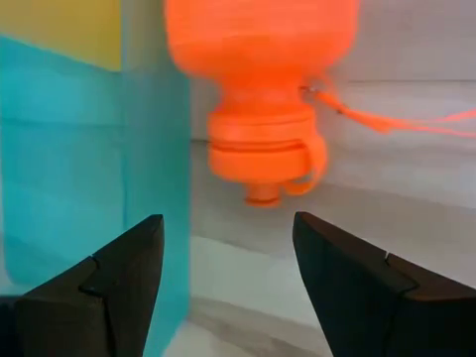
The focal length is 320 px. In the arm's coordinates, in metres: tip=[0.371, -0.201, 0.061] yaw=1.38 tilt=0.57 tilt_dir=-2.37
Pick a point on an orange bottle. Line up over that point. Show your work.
Orange bottle: pixel (261, 59)
Spot straight below the gripper: (283, 209)
Error right in the picture ~ 0.005 m (as if seen from straight overhead; perspective puts the point's pixel left of the landing spot)
Error up in the picture ~ 0.061 m
Picture right, in the arm's axes = (cos(yaw), sin(yaw)) = (cos(1.38), sin(1.38)) = (0.190, 0.982)
Picture up, in the arm's axes = (-sin(yaw), cos(yaw)) = (-0.982, 0.190)
Move = error right * picture right + error up * picture up = 0.005 * (0.190, 0.982) + 0.061 * (-0.982, 0.190) = (-0.059, 0.017) m
New position = tip + move = (0.371, -0.201) + (-0.059, 0.017) = (0.312, -0.184) m
Length of the move = sqrt((-0.059)**2 + 0.017**2) = 0.061 m
Lined up before the move (within 0.02 m)? 0.061 >= 0.02, so no
